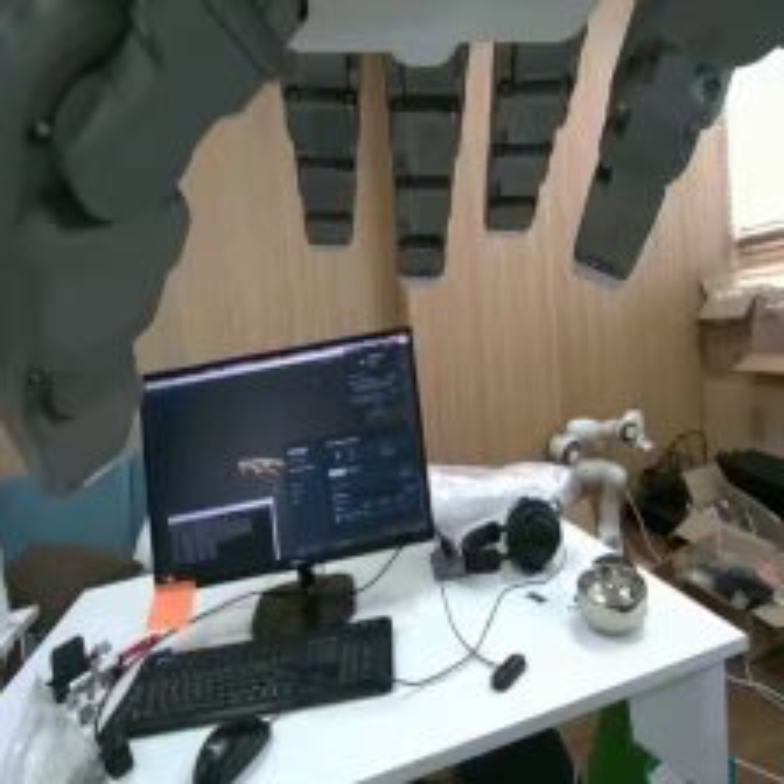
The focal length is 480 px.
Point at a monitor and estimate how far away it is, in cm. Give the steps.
Pixel: (292, 460)
Endpoints: (147, 483), (420, 438)
Size in the image = sqrt((420 - 147)^2 + (483 - 438)^2) = 277 px
True size ≈ 52.6 cm
Depth = focal length * true size / size in the image = 480 * 52.6 / 277 = 91.1 cm
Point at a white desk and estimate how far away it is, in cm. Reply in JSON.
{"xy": [523, 649], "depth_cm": 76.6}
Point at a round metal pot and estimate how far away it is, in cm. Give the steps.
Pixel: (610, 596)
Endpoints: (588, 623), (638, 574)
Size in the image = sqrt((638 - 588)^2 + (623 - 574)^2) = 70 px
True size ≈ 11.1 cm
Depth = focal length * true size / size in the image = 480 * 11.1 / 70 = 76.1 cm
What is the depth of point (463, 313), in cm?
253.3
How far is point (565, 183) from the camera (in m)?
2.76
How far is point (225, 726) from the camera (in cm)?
65.8
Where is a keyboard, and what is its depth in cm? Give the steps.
Pixel: (264, 673)
Endpoints: (117, 701), (389, 650)
Size in the image = sqrt((389 - 117)^2 + (701 - 650)^2) = 277 px
True size ≈ 43.7 cm
Depth = focal length * true size / size in the image = 480 * 43.7 / 277 = 75.7 cm
